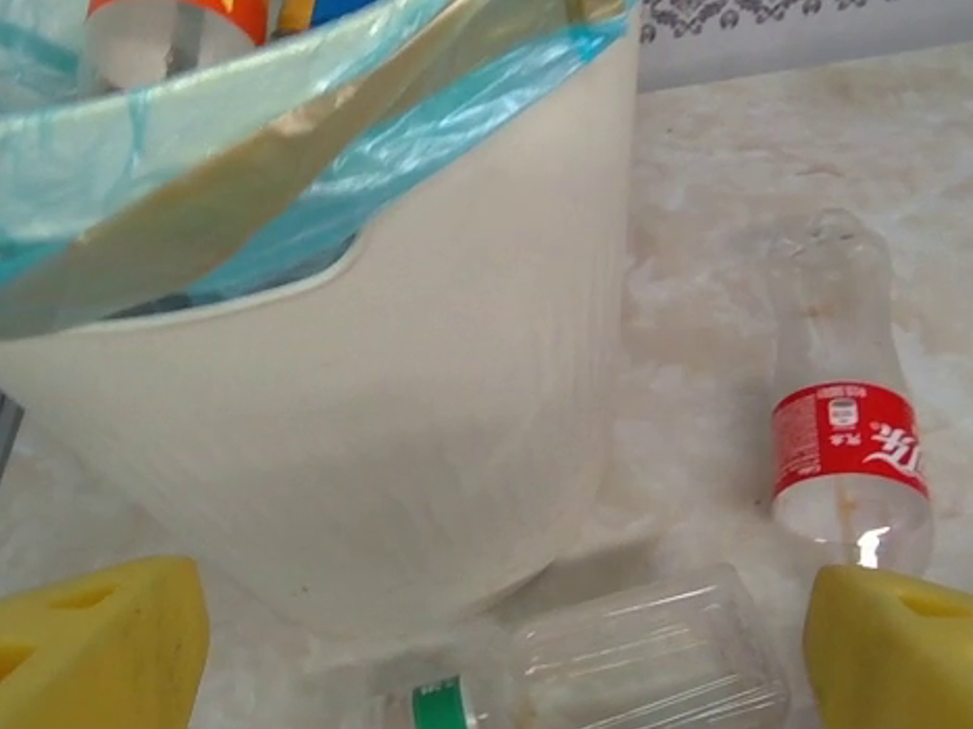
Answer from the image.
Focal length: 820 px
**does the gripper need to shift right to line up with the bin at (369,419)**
No.

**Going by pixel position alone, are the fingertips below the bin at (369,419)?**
Yes.

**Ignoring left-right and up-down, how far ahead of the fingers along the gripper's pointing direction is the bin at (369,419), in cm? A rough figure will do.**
11 cm.

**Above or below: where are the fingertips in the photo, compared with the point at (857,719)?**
Above.

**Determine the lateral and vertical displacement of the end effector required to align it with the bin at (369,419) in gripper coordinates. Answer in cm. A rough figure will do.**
Left by 4 cm, down by 5 cm.

